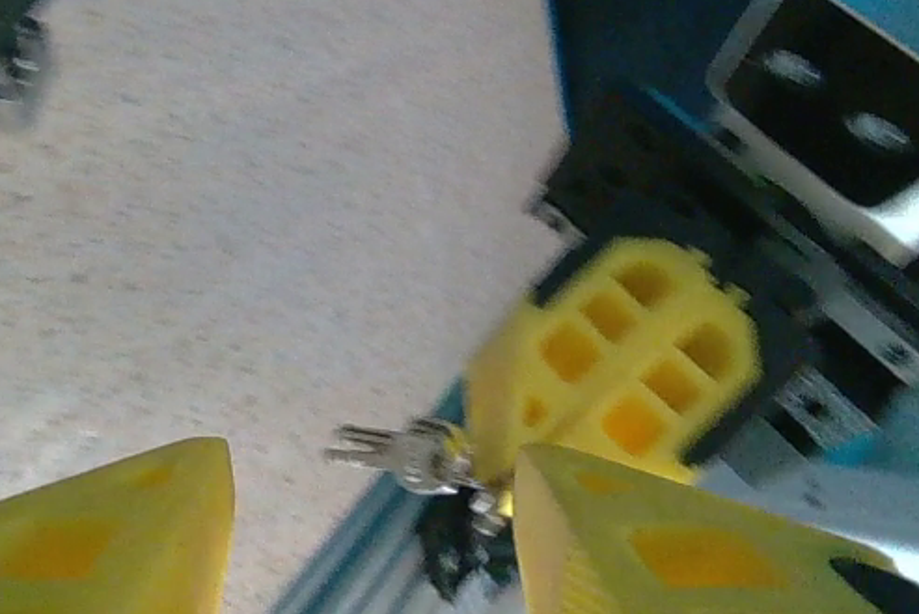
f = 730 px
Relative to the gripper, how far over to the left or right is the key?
right: 1.2 cm
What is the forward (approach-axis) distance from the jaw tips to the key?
4.9 cm
